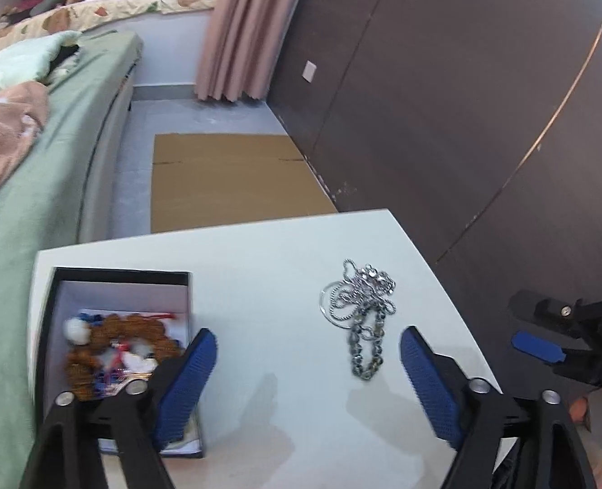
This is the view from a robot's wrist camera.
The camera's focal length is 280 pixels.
**Question:** Work out how far the black box at (124,280) is from the camera's viewpoint. A rough figure will do. Answer in a sentence.
**Answer:** Relative to the camera, the black box at (124,280) sits at a depth of 16 centimetres.

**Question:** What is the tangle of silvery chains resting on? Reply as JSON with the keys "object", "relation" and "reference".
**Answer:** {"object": "tangle of silvery chains", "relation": "on", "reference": "white table"}

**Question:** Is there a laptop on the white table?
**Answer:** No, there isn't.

**Question:** What distance is the surface at (318,341) from the camera at? A rough figure will do. Answer in a sentence.
**Answer:** Seen from the camera, the surface at (318,341) lies at a depth of 23 centimetres.

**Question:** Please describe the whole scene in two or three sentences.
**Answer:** A white table stands in a room, holding an open box of beaded and colourful items and a tangle of silvery chains. A bed with a green cover is on the left, and dark brown panels are on the right. Behind the table are a flat piece of cardboard on the floor and a pink curtain, while dark gripper fingers with blue pads reach in from the bottom of the view.

**Question:** In this picture, how far from the camera is the surface at (437,343)? A rough figure will do. Answer in a sentence.
**Answer:** The camera sees the surface at (437,343) at a depth of 26 centimetres.

**Question:** Is the distance from the camera to the dark panelled wall at (465,103) greater than the distance to the smooth white table at (262,257)?
**Answer:** Yep.

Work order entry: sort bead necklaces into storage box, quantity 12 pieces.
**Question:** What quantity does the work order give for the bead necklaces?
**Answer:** The work order gives a quantity of 12 pieces.

